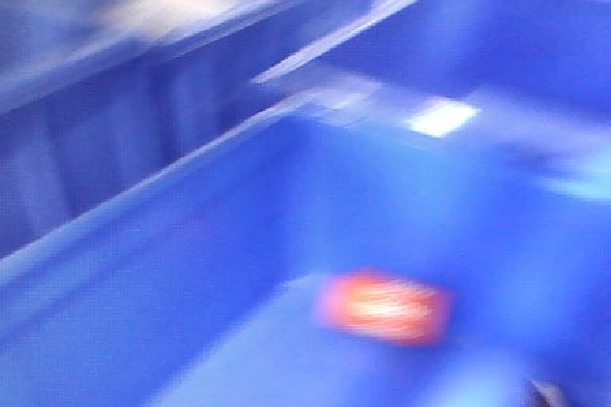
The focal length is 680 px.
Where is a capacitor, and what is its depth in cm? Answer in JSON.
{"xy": [383, 307], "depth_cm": 54.3}
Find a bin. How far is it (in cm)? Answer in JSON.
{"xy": [122, 336], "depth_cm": 43.3}
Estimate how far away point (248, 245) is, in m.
0.516
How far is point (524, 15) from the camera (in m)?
0.891
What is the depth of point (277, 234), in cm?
54.9
